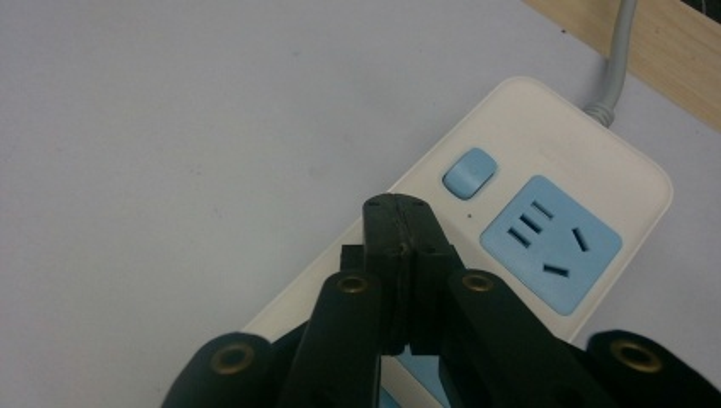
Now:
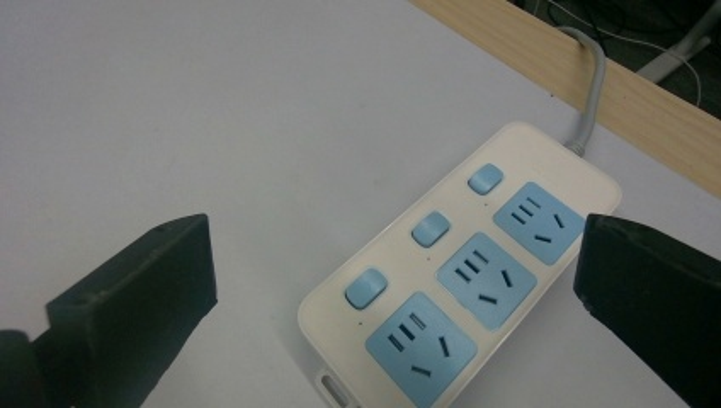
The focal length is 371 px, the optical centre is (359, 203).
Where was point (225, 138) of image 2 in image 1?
[97, 110]
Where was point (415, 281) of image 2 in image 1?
hidden
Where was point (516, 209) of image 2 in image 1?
[515, 222]
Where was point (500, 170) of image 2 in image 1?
[492, 158]
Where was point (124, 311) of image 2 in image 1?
on the gripper
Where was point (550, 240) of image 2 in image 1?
[566, 272]
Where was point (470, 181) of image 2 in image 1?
[446, 178]
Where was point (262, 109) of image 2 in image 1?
[153, 64]
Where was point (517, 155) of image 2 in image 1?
[518, 132]
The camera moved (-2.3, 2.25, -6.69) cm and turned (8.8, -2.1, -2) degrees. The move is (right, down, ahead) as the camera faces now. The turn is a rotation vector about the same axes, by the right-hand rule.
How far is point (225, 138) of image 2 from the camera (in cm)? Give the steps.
Match in image 1: (97, 110)
Lens distortion: small
With the camera's turn undone = (97, 110) rotated by (-8.8, 2.1, 2) degrees = (126, 162)
Parallax in x = 126 - 225 = -99 px
Pixels from centre = 126 - 359 = -233 px
Depth = (focal length * move right - pixels from centre * move ahead) / parallax = (371 * (-2.3) - (-233) * (-6.69)) / (-99) = (-853.3 - 1558.77) / (-99) = -2412.07 / (-99) = 24.4 cm
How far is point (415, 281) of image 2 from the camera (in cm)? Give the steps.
Match in image 1: hidden, so can't triangulate
Estimated depth ~ 16.2 cm
